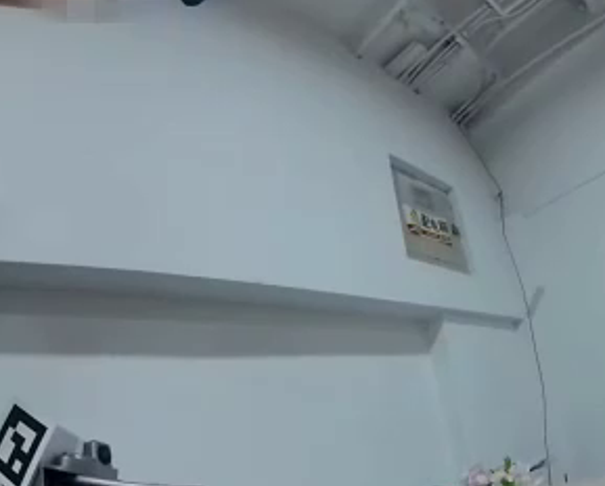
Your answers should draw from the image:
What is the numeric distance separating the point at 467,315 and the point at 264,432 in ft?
3.233

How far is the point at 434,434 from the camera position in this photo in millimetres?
1020

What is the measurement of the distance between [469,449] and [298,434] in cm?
68.6

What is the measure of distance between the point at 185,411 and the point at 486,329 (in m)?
1.306

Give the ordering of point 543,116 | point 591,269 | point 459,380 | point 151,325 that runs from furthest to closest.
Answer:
point 543,116 > point 591,269 > point 459,380 > point 151,325

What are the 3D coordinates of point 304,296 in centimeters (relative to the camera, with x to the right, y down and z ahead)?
(0.3, 16.0, 100.0)

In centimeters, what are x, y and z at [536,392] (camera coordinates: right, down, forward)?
(122.3, 77.5, 124.1)

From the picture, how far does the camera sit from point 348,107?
1.564m

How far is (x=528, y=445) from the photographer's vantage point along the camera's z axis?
103.2 cm

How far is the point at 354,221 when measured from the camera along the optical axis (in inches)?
47.05

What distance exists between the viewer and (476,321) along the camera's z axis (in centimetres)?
130.1

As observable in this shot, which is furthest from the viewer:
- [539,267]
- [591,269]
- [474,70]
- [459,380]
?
[474,70]

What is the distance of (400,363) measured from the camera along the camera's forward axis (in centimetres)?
114.4

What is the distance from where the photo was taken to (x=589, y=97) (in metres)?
1.433

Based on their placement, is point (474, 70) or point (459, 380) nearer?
point (459, 380)

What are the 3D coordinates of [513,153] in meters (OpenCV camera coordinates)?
(1.336, -0.690, 1.861)

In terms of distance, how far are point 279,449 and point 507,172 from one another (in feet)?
6.834

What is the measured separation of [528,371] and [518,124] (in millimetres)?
1690

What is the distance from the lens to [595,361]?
1038 millimetres

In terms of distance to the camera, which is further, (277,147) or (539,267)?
(539,267)

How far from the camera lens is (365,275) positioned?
1.082 m

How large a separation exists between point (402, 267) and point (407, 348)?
34.0 cm

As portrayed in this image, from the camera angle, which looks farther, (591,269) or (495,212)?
(495,212)
